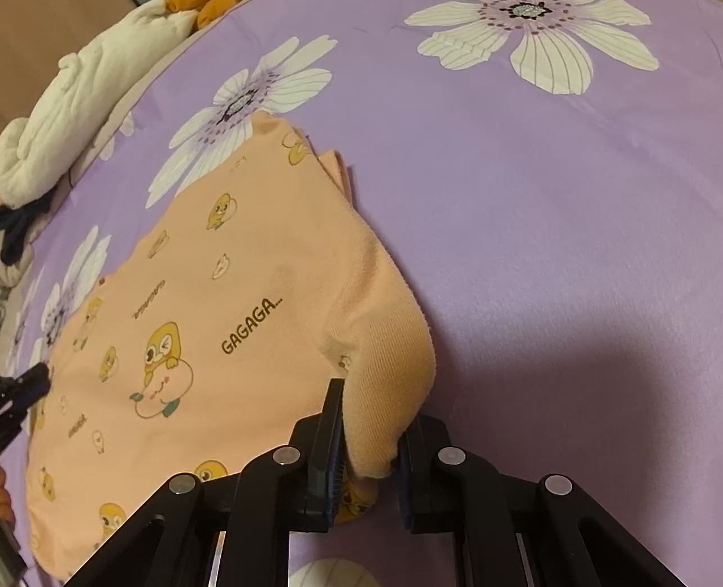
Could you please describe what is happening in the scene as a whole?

A black gripper is pinching the edge of a soft, peach-coloured cloth item decorated with yellow cartoon ducks. The item lies on a purple sheet with large white flowers. More bundled fabric can be seen toward the upper left, and part of another dark gripper-like object shows at the left edge.

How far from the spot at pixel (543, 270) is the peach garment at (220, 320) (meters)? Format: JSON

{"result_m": 0.130}

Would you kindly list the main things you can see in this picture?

There is a printed peach cloth item, a purple flowered sheet, a black two-jawed gripper, and some white and orange fabric in the top left corner.

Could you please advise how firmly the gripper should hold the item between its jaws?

Gently but securely; it's soft fabric.

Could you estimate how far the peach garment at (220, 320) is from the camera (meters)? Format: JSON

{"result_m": 0.142}

